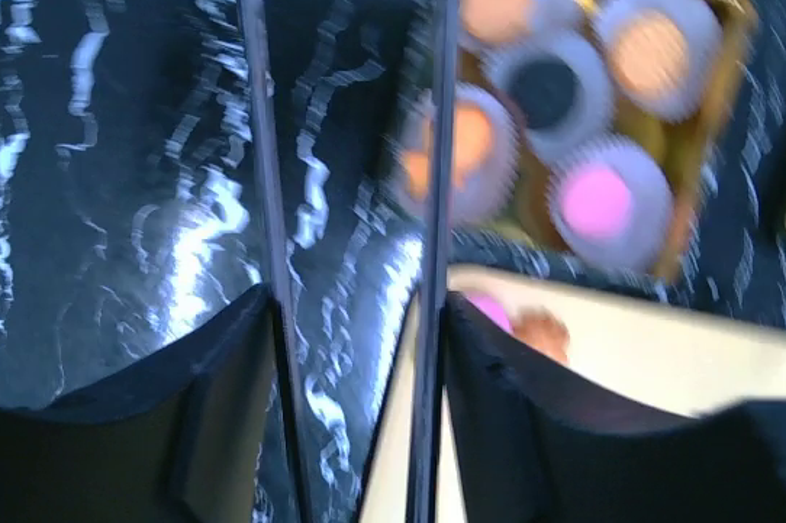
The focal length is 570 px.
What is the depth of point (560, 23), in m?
0.33
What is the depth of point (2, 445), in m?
0.04
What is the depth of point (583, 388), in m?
0.09
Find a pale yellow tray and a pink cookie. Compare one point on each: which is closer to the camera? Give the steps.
Pale yellow tray: at (688, 364), depth ≈ 37.2 cm
Pink cookie: at (593, 191), depth ≈ 33.6 cm
Comparison: 33.6 < 37.2
Closer to the camera: pink cookie
